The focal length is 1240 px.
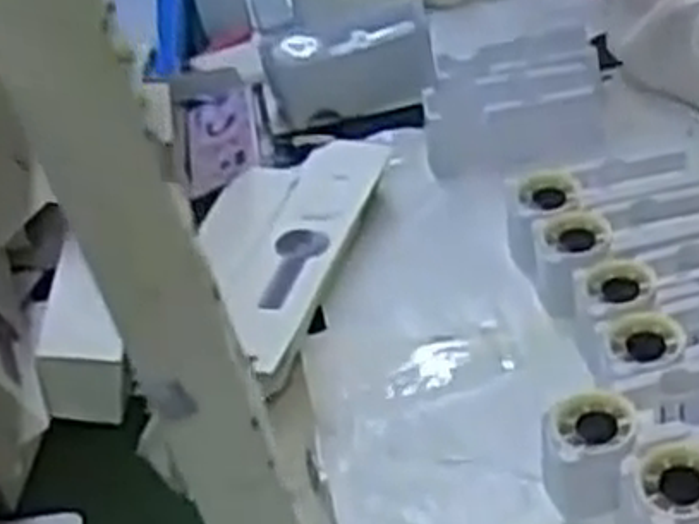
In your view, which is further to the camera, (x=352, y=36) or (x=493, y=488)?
(x=352, y=36)

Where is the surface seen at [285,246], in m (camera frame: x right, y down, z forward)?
(-0.048, -0.012, 1.051)

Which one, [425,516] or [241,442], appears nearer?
[241,442]

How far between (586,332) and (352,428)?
183mm

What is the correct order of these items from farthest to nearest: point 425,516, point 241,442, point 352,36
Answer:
point 352,36
point 425,516
point 241,442

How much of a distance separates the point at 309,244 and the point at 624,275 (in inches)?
10.72

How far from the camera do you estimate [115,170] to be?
0.514 meters

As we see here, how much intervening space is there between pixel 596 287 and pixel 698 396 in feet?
0.476

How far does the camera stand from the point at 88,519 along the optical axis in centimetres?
93.7

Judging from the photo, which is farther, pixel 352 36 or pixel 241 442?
pixel 352 36

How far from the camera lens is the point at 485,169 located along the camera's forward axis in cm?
112.8

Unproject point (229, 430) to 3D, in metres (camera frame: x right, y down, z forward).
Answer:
(-0.053, 0.078, 0.596)

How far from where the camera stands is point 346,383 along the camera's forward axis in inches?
37.46

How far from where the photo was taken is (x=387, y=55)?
127.5 cm

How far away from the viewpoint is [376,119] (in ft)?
4.173

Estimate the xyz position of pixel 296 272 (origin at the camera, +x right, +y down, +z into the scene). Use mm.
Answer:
(-39, 9, 1035)

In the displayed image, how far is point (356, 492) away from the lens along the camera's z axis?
2.866ft

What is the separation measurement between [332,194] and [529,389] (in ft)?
0.907

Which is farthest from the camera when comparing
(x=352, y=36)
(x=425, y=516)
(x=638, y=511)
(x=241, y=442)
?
(x=352, y=36)

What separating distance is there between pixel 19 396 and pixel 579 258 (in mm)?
405

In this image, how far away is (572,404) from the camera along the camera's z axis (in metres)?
0.820

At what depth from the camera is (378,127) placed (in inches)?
48.75

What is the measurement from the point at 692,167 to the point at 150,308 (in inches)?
23.75
